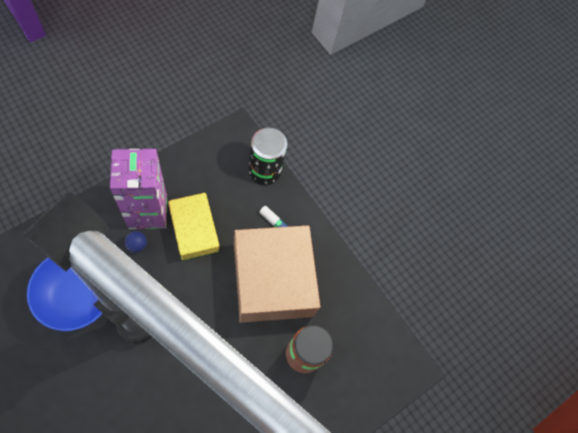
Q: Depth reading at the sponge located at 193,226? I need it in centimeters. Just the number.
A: 99
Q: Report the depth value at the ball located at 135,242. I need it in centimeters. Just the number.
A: 96
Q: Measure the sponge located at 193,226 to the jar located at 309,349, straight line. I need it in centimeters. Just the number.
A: 32
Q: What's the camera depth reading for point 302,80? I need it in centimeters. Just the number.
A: 219
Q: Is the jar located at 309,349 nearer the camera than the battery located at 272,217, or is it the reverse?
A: jar
